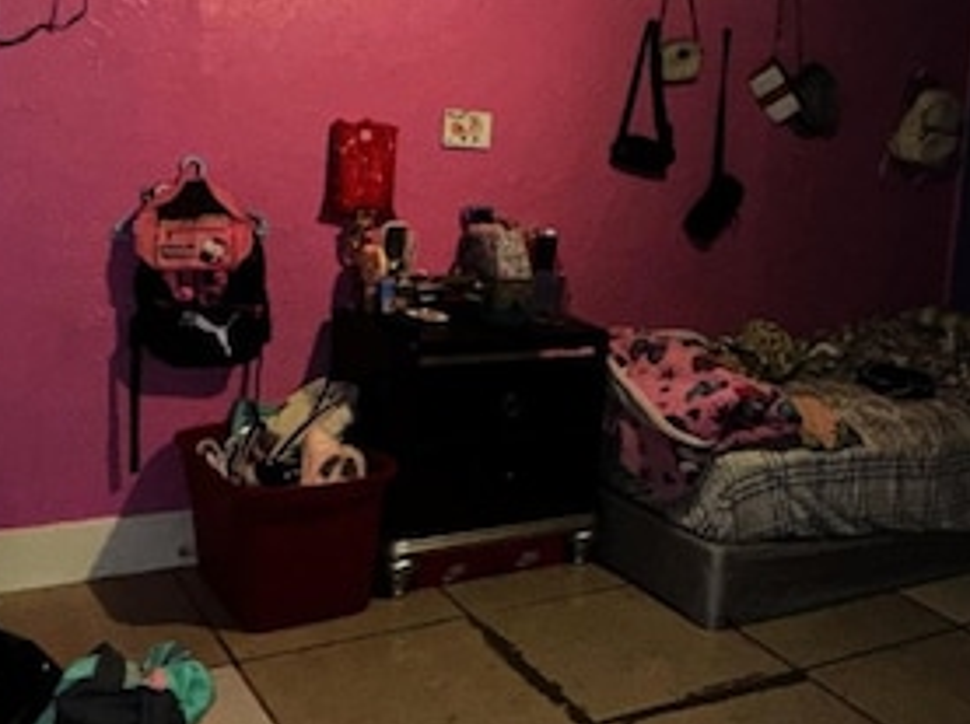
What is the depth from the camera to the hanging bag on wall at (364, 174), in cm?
342.4
